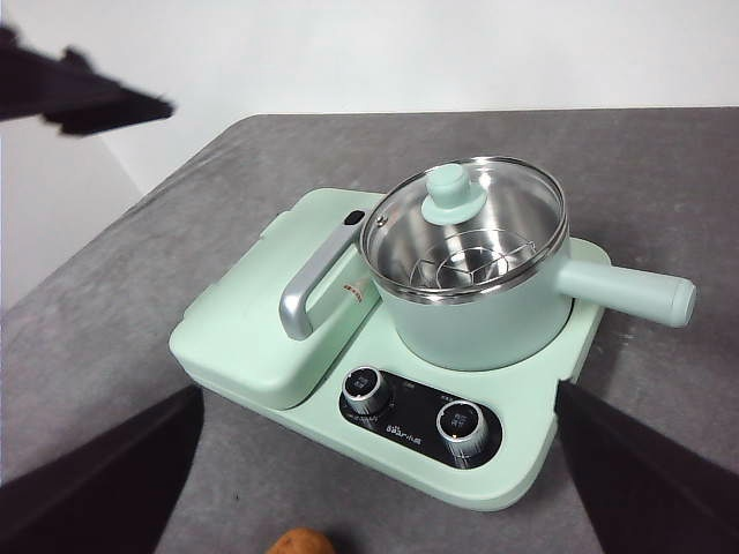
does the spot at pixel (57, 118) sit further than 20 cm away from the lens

Yep.

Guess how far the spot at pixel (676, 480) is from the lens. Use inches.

3.1 in.

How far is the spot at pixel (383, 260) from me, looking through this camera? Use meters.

The depth is 0.406 m.

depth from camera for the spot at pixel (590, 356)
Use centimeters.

44.5 cm.

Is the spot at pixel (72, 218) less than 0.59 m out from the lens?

Nope.

